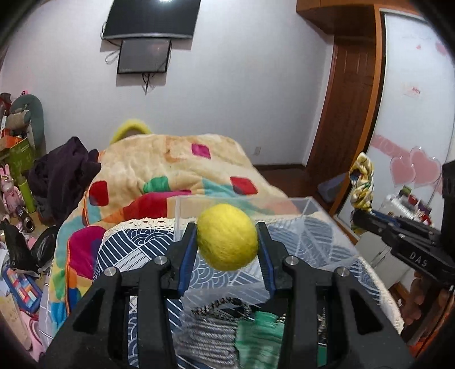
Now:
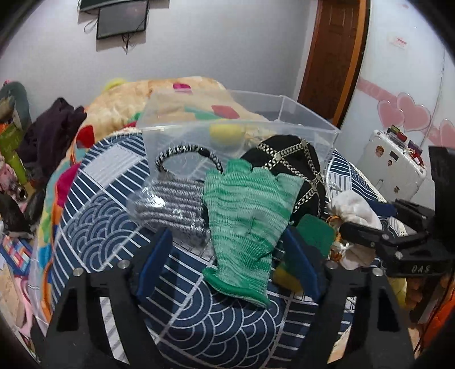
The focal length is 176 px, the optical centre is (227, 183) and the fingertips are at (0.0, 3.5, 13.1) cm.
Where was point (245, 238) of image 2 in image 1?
out of view
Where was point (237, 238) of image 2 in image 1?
out of view
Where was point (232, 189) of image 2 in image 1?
[261, 341]
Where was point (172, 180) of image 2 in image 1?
[206, 323]
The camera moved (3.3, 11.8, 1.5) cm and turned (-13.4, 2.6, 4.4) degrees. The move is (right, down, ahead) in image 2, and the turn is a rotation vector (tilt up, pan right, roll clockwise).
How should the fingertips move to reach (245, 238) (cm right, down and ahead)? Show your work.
In image 1: out of view, so can't triangulate
Depth by eye: about 11.2 cm
Right of the camera: about 1.1 cm
Down from the camera: about 3.7 cm
From the fingertips = (right, down, depth) - fingertips = (1.1, 3.7, 11.2) - (0.0, 3.5, 13.1) = (1.1, 0.2, -1.9) cm
Between the fingers? yes
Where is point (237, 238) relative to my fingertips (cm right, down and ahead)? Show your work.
In image 1: out of view, so can't triangulate
Depth by eye: about 11.3 cm
Right of the camera: about 0.6 cm
Down from the camera: about 3.7 cm
From the fingertips = (right, down, depth) - fingertips = (0.6, 3.7, 11.3) - (0.0, 3.5, 13.1) = (0.6, 0.2, -1.8) cm
Between the fingers? yes
